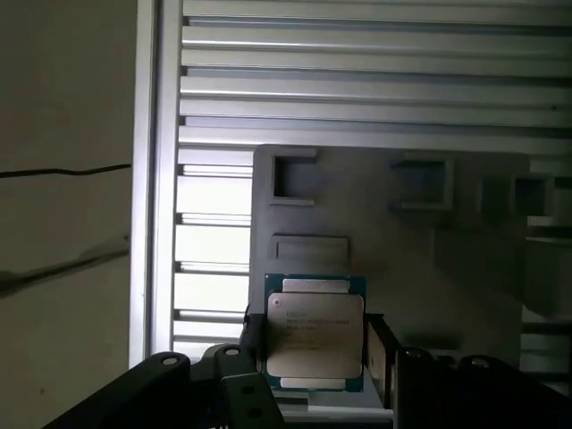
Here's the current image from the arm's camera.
Prompt: Any idea how far the cpu located at (315,333) is from pixel (445,125), in centimetres?
Response: 21.1cm

Prompt: Any idea how far pixel (97,239) is from pixel (324,265), in centimetres?
Response: 107.5cm

Prompt: Any idea how far pixel (504,316) is from pixel (43,95), in centimetres?
Response: 135.8cm

Prompt: Any idea how far pixel (11,250) is from pixel (368,317), in centimetres?
Response: 135.9cm

Prompt: I'd like to know how much farther pixel (504,316) is than the cpu located at (315,333) from where the camera is. Use centimetres.
Response: 12.4cm

Prompt: i need the depth for pixel (43,95)
Use centimetres.
Response: 112.0cm

